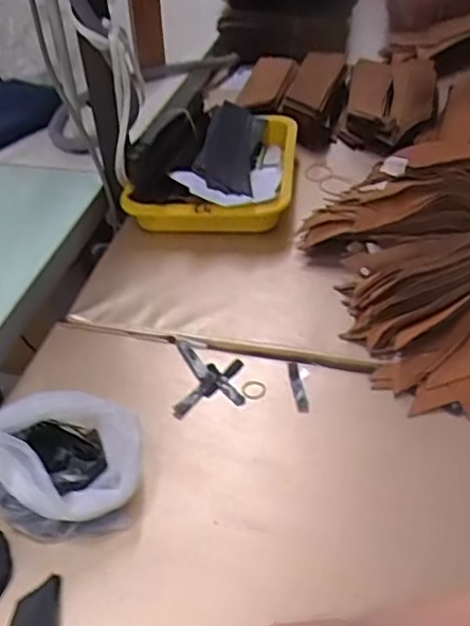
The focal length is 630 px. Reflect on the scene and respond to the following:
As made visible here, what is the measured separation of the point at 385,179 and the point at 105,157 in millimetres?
328

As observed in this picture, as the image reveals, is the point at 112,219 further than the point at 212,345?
Yes

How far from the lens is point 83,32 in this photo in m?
0.692

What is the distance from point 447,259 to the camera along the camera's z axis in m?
0.606

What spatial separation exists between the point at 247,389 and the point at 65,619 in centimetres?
25.1

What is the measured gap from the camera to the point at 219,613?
0.415 m

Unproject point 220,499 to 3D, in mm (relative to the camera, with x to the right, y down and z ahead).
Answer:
(-11, 147, 485)

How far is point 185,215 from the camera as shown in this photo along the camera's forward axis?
0.731 metres

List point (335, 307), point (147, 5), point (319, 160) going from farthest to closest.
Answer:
point (147, 5) → point (319, 160) → point (335, 307)

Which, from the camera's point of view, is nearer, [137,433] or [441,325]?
[137,433]

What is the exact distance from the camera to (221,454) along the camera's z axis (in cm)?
52.2

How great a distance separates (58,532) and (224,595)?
13.4 cm

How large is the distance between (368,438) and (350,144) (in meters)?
0.539

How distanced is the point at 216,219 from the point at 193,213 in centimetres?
2.7

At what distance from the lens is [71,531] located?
45.7 centimetres

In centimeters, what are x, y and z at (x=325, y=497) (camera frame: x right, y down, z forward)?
(7.1, 14.6, 48.9)

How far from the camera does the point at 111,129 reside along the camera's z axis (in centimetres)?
74.6

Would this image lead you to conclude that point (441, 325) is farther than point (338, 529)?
Yes

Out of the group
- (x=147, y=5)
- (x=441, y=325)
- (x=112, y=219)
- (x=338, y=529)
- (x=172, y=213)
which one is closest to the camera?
(x=338, y=529)

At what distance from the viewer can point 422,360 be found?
572 mm

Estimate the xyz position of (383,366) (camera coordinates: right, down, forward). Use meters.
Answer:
(0.135, 0.050, 0.581)

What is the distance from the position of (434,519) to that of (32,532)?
0.311 metres

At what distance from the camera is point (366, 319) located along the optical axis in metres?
0.605
